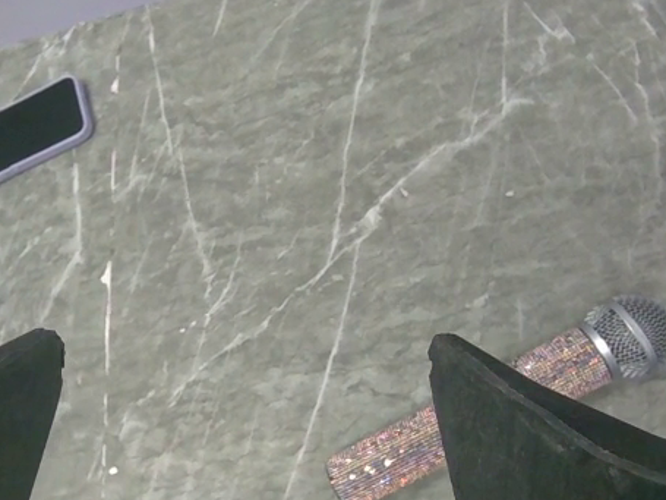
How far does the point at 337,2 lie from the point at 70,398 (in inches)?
16.40

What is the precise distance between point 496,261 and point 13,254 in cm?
42.6

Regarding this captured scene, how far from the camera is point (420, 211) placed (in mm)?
497

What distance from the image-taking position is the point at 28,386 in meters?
0.124

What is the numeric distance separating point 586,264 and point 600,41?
0.593ft

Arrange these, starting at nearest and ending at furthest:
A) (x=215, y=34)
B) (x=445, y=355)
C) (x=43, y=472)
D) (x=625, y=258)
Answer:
(x=445, y=355), (x=625, y=258), (x=43, y=472), (x=215, y=34)

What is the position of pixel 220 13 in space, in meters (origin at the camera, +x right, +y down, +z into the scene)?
(-0.110, -0.226, 0.605)

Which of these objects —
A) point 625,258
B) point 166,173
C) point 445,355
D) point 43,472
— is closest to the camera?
point 445,355

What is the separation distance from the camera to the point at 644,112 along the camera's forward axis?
0.488 meters

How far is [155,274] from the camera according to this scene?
1.729 ft

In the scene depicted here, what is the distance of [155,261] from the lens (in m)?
0.531

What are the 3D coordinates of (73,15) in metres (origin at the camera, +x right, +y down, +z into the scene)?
(-0.269, -0.243, 0.636)

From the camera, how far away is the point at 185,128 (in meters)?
0.570

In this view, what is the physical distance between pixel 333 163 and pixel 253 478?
9.99 inches

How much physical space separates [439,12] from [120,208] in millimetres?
325

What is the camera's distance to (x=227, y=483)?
1.500 ft

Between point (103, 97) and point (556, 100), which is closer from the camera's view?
point (556, 100)

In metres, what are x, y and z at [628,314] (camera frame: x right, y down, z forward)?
(0.175, 0.039, 0.398)

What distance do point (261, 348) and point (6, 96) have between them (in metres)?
0.398

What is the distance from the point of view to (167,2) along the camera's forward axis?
0.625m

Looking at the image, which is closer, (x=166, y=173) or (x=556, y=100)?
(x=556, y=100)

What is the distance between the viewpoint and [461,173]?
1.644ft
